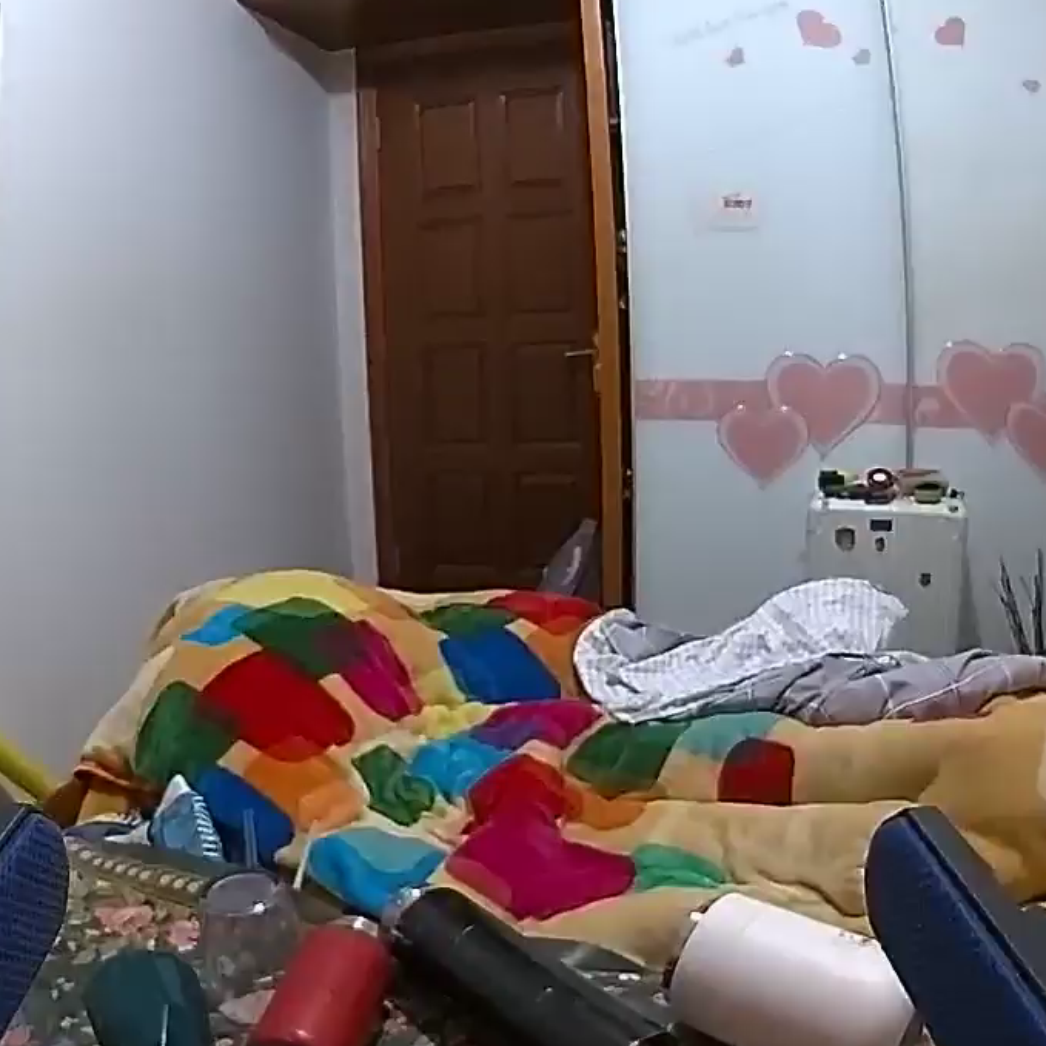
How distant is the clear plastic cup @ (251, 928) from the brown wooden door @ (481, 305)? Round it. about 271 centimetres
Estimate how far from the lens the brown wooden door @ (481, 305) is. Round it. about 304 centimetres
